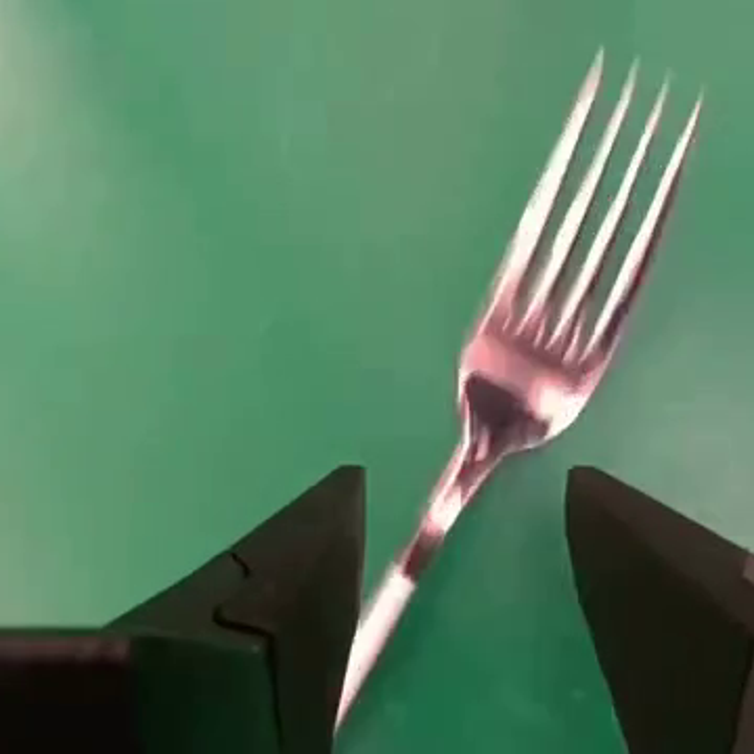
[request] I'm the arm. In my wrist camera, how far is the fork above or below where I'm pointing?
[reply] Up: 0.5 inches.
[request] Quick one: lateral offset from the jaws to the fork?
[reply] Right: 0.6 inches.
[request] Tell me the distance from the viewpoint to the fork.
[reply] 5.2 inches.
